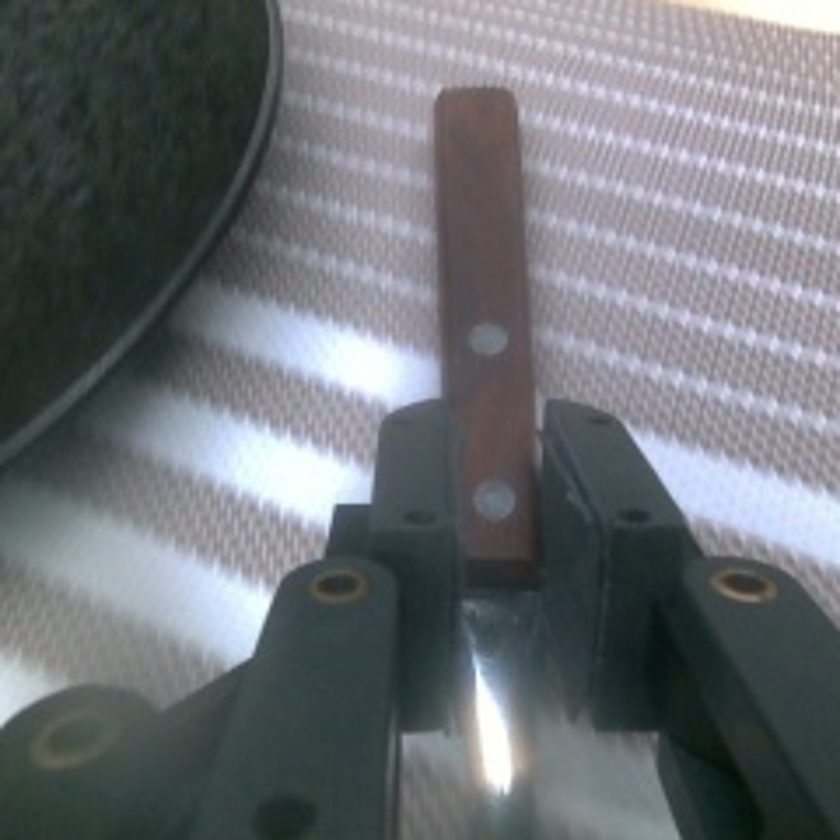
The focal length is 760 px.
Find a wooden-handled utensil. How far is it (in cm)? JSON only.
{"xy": [481, 299], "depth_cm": 10.2}
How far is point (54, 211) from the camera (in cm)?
12.9
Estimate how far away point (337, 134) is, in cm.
15.3
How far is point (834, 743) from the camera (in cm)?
4.9
